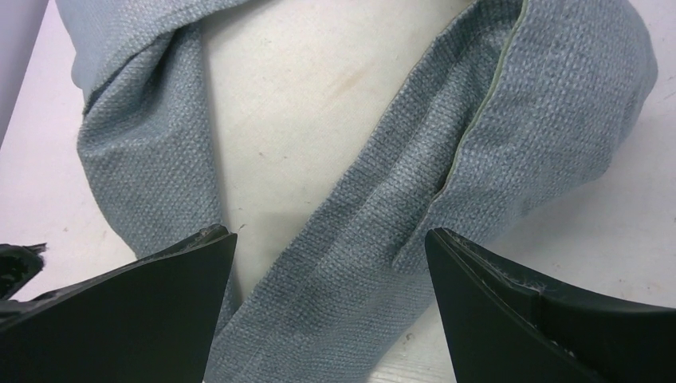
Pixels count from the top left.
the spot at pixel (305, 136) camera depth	7 inches
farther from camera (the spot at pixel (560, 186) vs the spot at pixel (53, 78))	the spot at pixel (53, 78)
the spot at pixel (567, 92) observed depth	5 inches
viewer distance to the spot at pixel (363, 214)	7 inches
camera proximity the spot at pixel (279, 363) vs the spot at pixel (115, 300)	the spot at pixel (115, 300)
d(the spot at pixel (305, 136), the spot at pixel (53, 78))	26 inches
